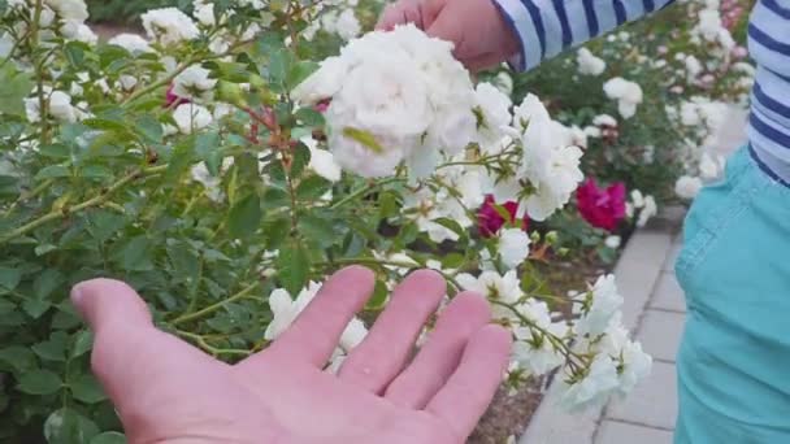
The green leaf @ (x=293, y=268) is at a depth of 5 ft.
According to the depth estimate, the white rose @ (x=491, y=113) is 5 ft from the camera.
